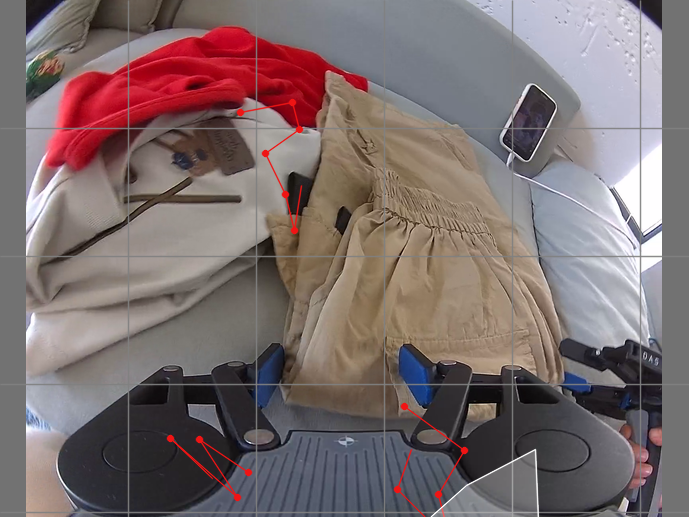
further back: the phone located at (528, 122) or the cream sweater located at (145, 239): the phone
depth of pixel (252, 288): 6.9 inches
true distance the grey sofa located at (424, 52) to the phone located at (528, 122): 9.8 inches
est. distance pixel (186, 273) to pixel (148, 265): 0.9 inches
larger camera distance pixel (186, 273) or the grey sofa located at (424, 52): the grey sofa located at (424, 52)
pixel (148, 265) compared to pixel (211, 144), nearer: pixel (148, 265)
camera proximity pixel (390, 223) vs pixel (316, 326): pixel (316, 326)
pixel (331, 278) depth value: 6.4 inches
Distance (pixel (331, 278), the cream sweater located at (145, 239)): 4.1 inches
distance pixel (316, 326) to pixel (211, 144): 5.0 inches
